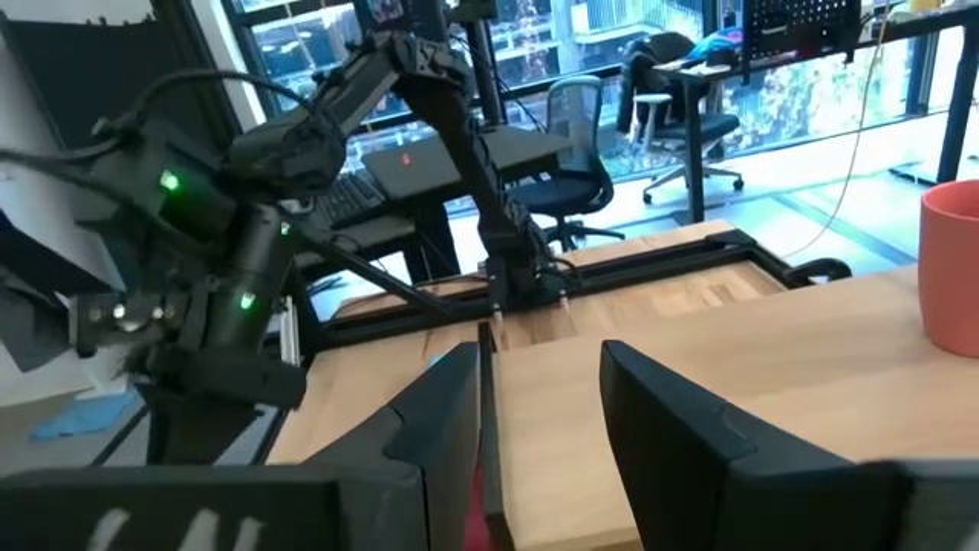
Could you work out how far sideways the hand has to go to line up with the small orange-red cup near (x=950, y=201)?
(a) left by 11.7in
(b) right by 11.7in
b

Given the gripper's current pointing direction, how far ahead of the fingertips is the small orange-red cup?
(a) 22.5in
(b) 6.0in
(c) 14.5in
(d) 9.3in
d

